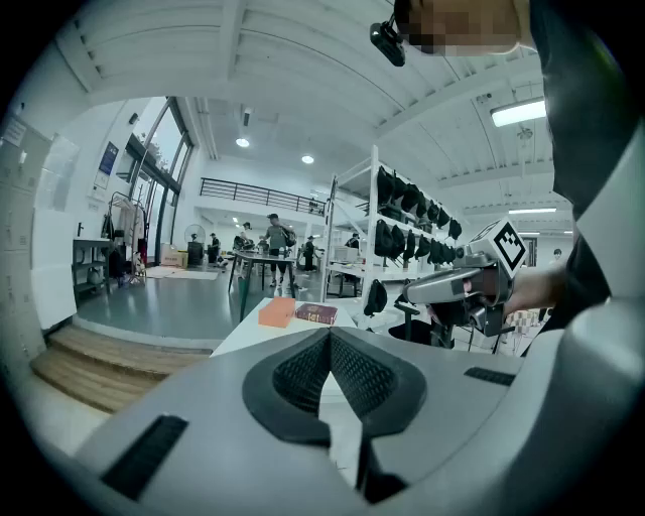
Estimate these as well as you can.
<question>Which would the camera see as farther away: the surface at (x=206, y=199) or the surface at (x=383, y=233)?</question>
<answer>The surface at (x=206, y=199) is farther.</answer>
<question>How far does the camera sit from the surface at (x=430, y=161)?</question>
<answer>Maybe 2.16 m.</answer>
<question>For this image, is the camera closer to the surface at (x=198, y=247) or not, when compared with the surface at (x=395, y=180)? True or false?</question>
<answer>False.</answer>
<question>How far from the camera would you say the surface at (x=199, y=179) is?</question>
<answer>The camera is 4.53 m from the surface at (x=199, y=179).</answer>
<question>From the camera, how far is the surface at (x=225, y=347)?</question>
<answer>About 0.46 m from the camera.</answer>
